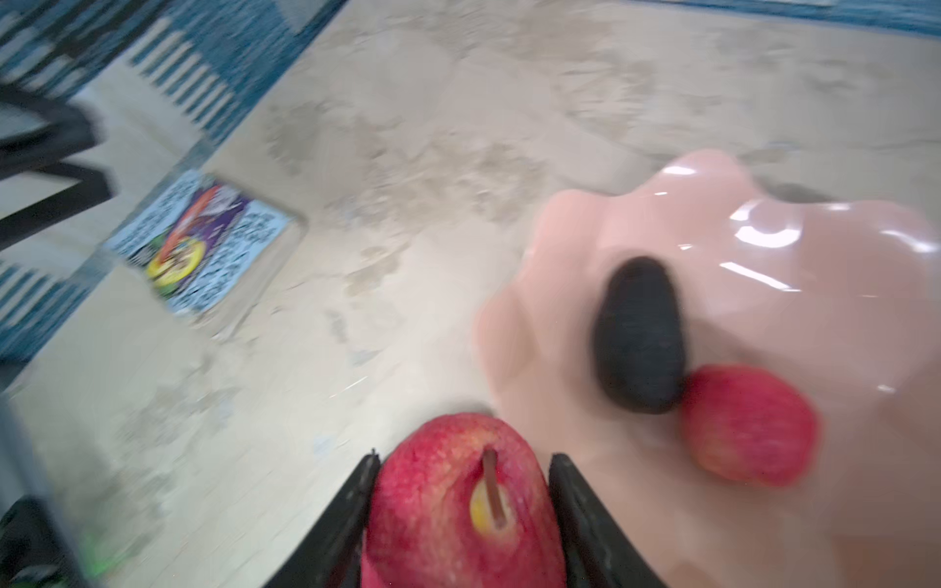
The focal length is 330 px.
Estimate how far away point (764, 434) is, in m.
0.157
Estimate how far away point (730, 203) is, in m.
0.212
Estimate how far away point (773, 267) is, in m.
0.211
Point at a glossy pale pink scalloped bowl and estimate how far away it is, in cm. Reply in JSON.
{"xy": [805, 282], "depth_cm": 20.3}
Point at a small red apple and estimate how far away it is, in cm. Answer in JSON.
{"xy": [462, 527], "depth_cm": 7.3}
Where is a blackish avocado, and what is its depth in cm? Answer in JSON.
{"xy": [638, 352], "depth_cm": 18.7}
